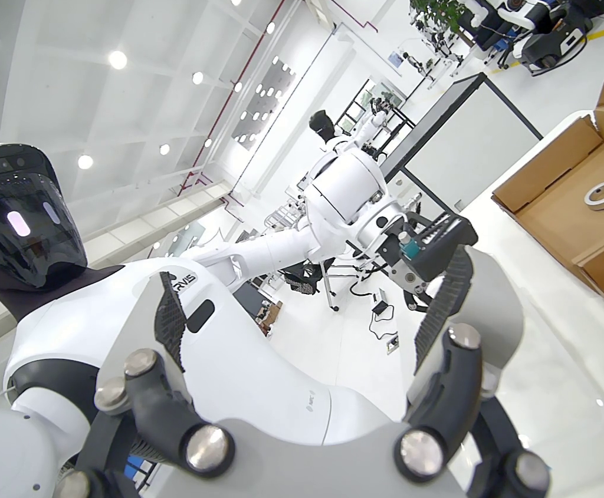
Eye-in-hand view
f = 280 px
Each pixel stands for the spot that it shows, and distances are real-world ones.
How far apart, point to point, are the spot at (x=347, y=302) and the spot at (x=463, y=202)?
=> 235.0cm.
What is the distance between the camera and the spot at (x=588, y=375)?
=> 27.7cm.
I'd like the distance from the camera to the spot at (x=275, y=418).
=> 40.1cm.
Given 160cm, is the spot at (x=482, y=92) nearer the camera than that?
=> Yep.
What depth does the camera see the spot at (x=463, y=202) at?
=> 100.9cm.
I want to know how far the spot at (x=77, y=173) is from the camera.
=> 405.3cm.
Quick check: how far is the spot at (x=482, y=92) from the spot at (x=62, y=53)?
=> 401.9cm.
